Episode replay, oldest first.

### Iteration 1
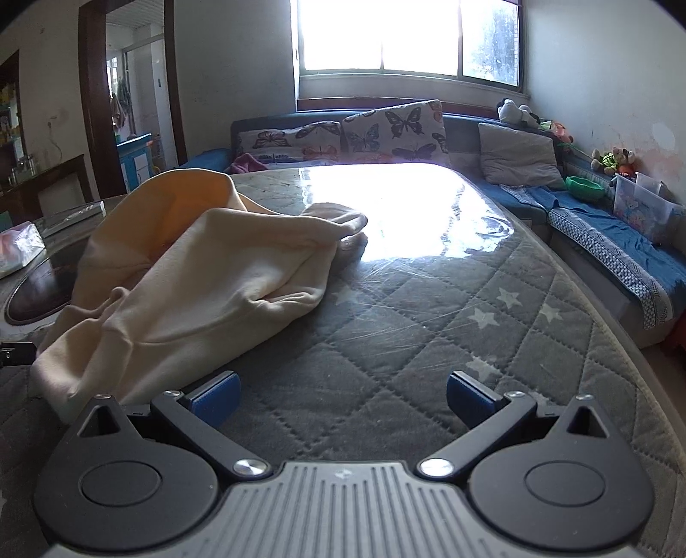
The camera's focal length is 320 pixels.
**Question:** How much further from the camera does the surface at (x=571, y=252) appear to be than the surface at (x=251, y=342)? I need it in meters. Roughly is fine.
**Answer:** I'd say 1.03 m.


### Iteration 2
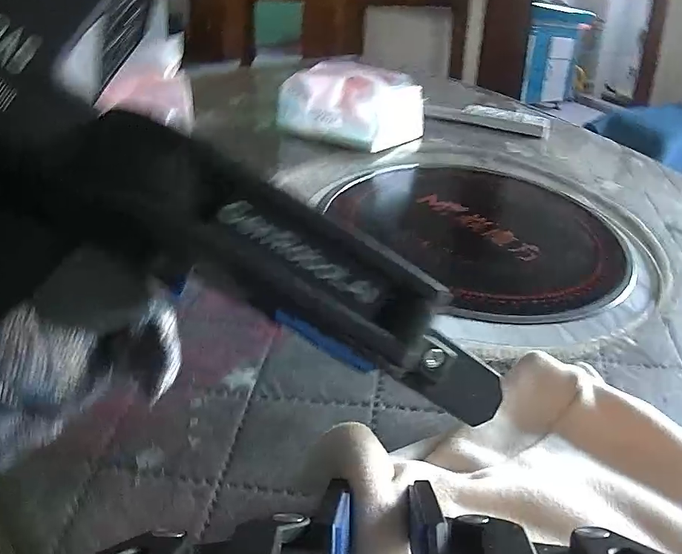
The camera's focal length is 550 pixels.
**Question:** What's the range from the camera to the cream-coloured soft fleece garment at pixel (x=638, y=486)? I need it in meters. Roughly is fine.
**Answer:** About 0.18 m.

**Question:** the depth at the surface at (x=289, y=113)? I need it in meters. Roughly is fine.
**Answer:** Around 0.54 m.

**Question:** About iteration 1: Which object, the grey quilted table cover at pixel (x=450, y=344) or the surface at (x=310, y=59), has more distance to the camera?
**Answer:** I think the surface at (x=310, y=59).

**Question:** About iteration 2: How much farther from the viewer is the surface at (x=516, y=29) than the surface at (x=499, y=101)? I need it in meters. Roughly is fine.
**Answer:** By about 1.59 m.

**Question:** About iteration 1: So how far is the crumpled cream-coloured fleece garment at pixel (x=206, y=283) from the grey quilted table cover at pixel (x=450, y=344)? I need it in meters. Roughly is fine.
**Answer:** My estimate is 0.17 m.

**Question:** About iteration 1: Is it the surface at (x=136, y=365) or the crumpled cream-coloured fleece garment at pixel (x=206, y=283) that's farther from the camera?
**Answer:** The crumpled cream-coloured fleece garment at pixel (x=206, y=283) is deeper.

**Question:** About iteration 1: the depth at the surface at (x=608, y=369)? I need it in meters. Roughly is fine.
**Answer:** 0.16 m from the camera.

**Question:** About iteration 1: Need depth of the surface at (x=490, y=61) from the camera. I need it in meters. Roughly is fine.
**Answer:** 2.05 m or so.

